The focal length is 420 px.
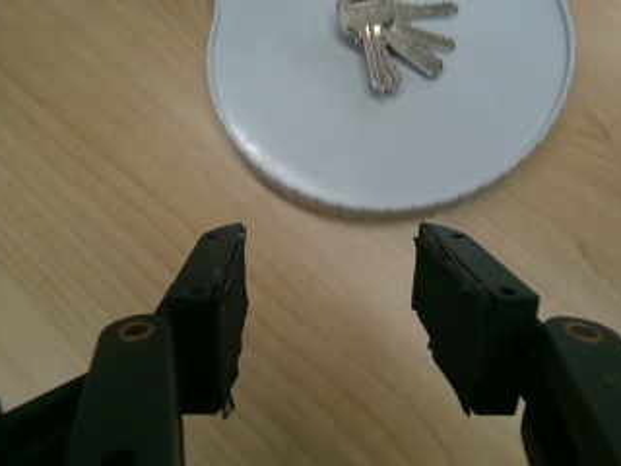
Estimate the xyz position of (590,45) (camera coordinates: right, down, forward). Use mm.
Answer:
(133, -89, 204)

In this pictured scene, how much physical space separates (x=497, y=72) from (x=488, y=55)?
0.033ft

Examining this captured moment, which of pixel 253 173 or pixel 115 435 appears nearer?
pixel 115 435

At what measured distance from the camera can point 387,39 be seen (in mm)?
200

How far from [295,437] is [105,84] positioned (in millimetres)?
203

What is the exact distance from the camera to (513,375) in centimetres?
7.4

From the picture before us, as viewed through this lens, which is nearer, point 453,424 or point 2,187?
point 453,424

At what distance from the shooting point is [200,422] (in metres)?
0.178

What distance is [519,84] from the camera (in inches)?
7.47

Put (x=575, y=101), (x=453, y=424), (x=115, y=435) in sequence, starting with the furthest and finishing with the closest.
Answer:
1. (x=575, y=101)
2. (x=453, y=424)
3. (x=115, y=435)

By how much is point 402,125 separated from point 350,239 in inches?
2.22

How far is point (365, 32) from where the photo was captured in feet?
0.660

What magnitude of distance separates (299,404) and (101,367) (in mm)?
131

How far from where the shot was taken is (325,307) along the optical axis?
0.606 feet

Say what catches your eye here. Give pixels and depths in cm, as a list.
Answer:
- keys (392, 33): 20.0 cm

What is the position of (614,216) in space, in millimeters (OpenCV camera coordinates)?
(129, -7, 183)

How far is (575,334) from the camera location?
0.224 ft

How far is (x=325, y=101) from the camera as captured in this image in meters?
0.196
